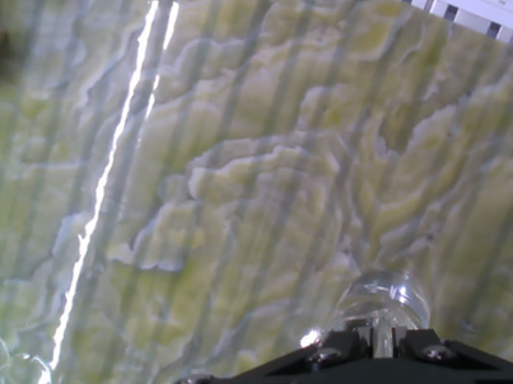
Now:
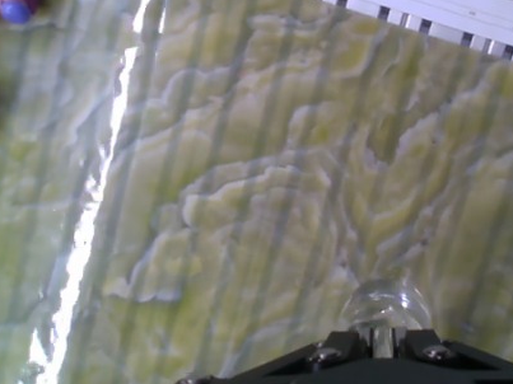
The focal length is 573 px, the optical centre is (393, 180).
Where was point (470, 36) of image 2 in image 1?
[497, 26]
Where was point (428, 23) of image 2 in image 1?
[454, 9]
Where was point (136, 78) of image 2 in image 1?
[150, 43]
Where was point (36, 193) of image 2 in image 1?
[45, 152]
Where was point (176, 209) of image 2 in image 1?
[182, 180]
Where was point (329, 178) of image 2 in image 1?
[337, 163]
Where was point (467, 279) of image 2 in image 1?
[471, 278]
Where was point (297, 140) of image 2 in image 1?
[308, 121]
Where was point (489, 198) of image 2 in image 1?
[501, 199]
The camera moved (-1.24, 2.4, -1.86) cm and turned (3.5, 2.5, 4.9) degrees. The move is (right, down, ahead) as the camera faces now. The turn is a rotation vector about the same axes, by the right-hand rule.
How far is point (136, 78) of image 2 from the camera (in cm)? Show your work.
Match in image 1: (150, 43)
Lens distortion: small
Without the rotation = (150, 43) rotated by (-3.5, -2.5, -4.9) degrees = (113, 99)
Shift in x = 113 − 136 = -23 px
Pixels from centre = 113 − 393 = -280 px
Depth = (focal length × move right − pixels from centre × move ahead) ÷ shift = (573 × (-1.24) − (-280) × (-1.86)) ÷ (-23) = (-710.52 − 520.8) ÷ (-23) = -1231.32 ÷ (-23) = 53.5 cm
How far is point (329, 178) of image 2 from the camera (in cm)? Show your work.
Match in image 1: (337, 163)
Lens distortion: small
Without the rotation = (337, 163) rotated by (-3.5, -2.5, -4.9) degrees = (312, 204)
Shift in y = 204 − 178 = 26 px
Pixels from centre = 204 − 180 = 24 px
Depth = (focal length × move down − pixels from centre × move ahead) ÷ shift = (573 × 2.4 − 24 × (-1.86)) ÷ 26 = (1375.2 − (-44.64)) ÷ 26 = 1419.84 ÷ 26 = 54.6 cm
